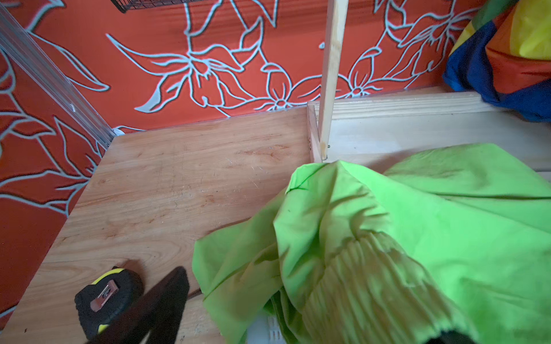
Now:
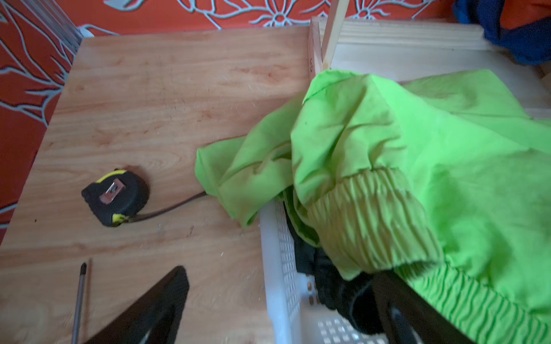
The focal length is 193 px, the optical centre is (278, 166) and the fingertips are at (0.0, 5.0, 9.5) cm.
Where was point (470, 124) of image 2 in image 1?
[476, 212]
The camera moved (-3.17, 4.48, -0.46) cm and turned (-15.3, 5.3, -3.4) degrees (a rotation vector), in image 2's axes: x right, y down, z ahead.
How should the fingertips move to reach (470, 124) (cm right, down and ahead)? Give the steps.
Same point in image 1: (476, 212)
Lens distortion: small, but non-square pixels can throw off triangulation
Depth by eye ≈ 18.5 cm
Right of the camera ≈ 18.4 cm
Down from the camera ≈ -3.7 cm
From the fingertips = (right, down, depth) − fingertips = (18.4, -3.7, 18.5) − (0.0, 5.0, 9.5) = (18.4, -8.7, 9.0) cm
Would closing now pinch that exact spot? no
